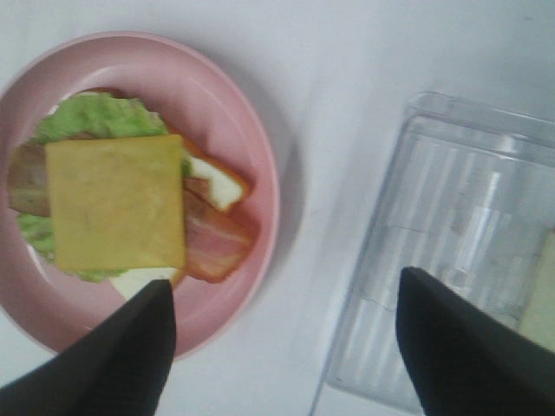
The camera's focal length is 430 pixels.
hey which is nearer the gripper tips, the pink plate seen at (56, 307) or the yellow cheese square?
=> The yellow cheese square.
